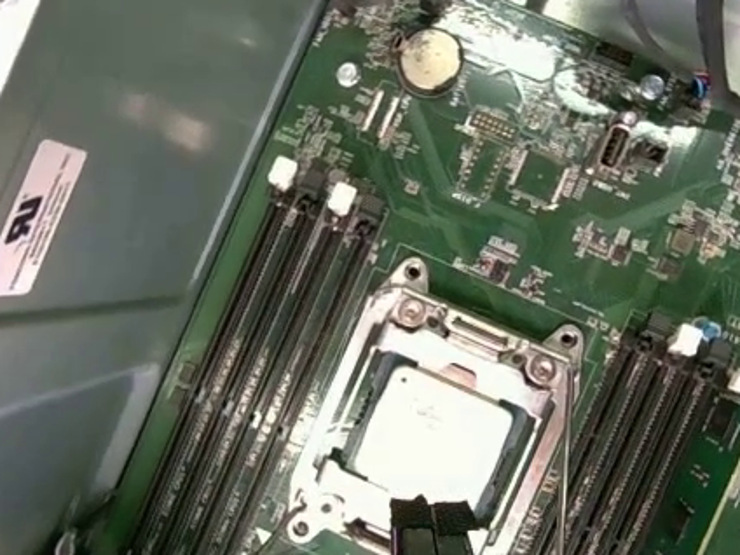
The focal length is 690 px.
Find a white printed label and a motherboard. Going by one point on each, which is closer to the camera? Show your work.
White printed label: at (34, 217), depth ≈ 12.5 cm
Motherboard: at (519, 285), depth ≈ 22.9 cm
Depths: 12.5 < 22.9
Closer: white printed label
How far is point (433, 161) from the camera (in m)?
0.231
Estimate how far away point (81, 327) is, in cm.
16.3
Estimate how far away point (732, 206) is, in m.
0.226
